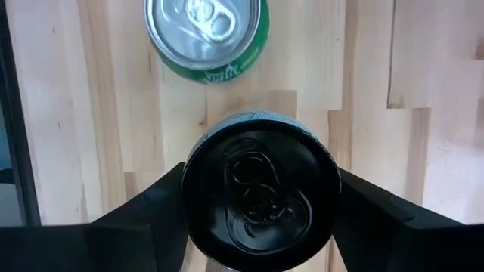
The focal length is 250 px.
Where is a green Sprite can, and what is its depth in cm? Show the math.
Position in the image: (209, 33)
Edge pixels: (152, 41), (265, 41)
Apparent size = 265 - 152 = 113 px
Physical size: about 5.6 cm
Depth = focal length * physical size / apparent size = 250 * 5.6 / 113 = 12.4 cm
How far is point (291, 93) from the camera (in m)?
0.237
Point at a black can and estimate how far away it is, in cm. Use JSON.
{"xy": [261, 184], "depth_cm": 8.0}
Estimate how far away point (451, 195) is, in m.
0.249
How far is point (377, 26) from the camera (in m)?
0.226
